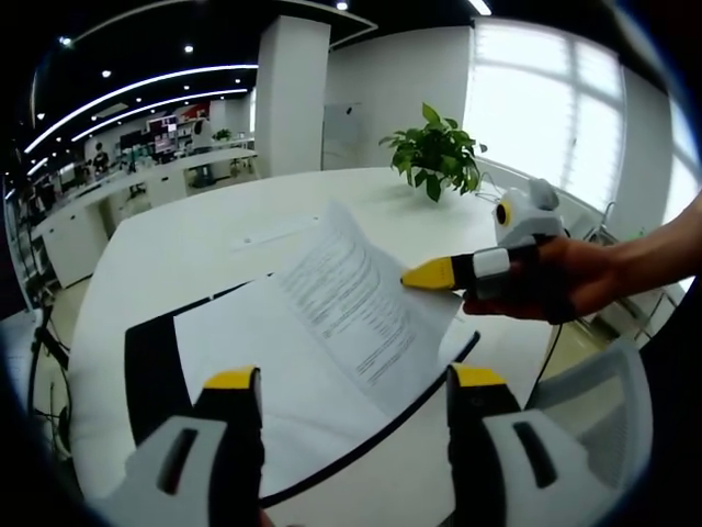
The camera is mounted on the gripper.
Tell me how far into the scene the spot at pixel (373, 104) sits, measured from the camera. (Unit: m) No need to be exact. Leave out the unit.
2.58
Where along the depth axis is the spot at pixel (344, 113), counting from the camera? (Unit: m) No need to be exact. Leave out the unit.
2.88
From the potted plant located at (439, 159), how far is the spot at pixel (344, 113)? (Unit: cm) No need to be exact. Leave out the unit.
284
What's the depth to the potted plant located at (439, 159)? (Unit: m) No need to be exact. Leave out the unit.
0.74
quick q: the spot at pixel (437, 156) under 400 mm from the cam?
nope
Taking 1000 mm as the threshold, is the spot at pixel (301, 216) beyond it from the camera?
nope
